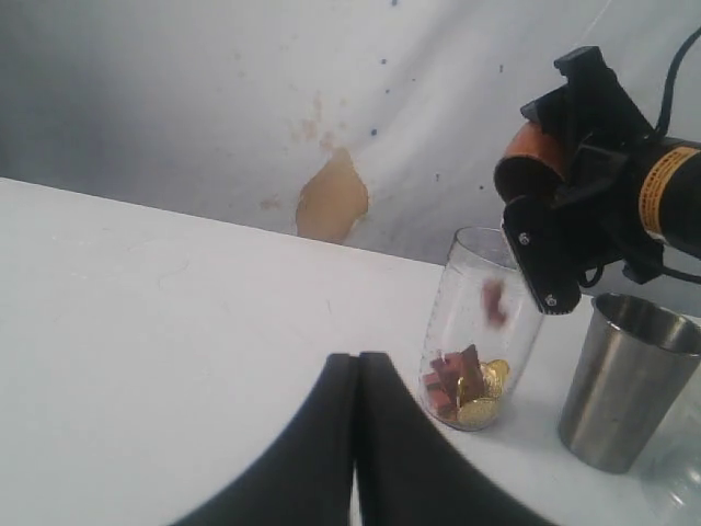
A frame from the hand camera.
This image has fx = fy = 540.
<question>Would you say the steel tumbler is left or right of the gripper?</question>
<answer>right</answer>
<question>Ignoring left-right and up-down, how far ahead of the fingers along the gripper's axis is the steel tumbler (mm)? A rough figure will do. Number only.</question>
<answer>234</answer>
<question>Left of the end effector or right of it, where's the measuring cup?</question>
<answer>right</answer>
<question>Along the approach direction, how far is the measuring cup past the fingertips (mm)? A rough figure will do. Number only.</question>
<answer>248</answer>
